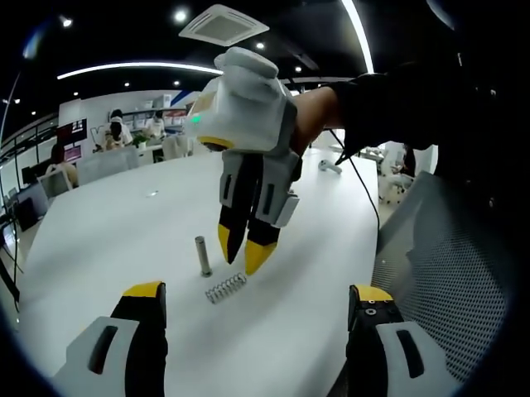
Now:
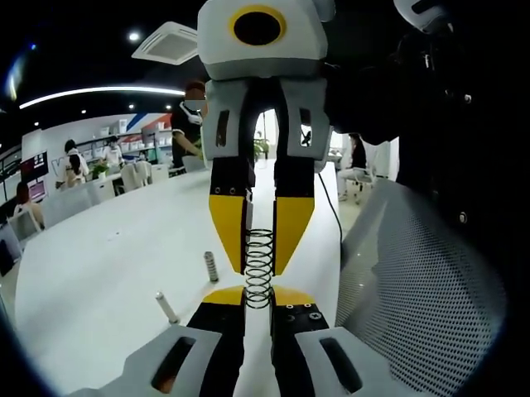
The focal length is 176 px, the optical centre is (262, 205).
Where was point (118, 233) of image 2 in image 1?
[158, 192]
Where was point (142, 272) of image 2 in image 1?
[180, 226]
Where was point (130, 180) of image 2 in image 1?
[170, 152]
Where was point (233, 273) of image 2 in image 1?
hidden
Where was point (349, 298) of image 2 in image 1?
[382, 280]
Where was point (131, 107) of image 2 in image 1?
[176, 83]
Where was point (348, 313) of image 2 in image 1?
hidden
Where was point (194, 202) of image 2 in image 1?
hidden
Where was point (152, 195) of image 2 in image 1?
[195, 165]
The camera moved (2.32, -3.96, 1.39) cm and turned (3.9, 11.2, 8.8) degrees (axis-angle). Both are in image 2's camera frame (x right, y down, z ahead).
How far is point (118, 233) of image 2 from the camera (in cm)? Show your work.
In image 1: (158, 192)
Lens distortion: too large to triangulate
Depth by eye ≈ 41.0 cm
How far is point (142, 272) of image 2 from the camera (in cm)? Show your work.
In image 1: (180, 226)
Lens distortion: too large to triangulate
Depth by eye ≈ 26.7 cm
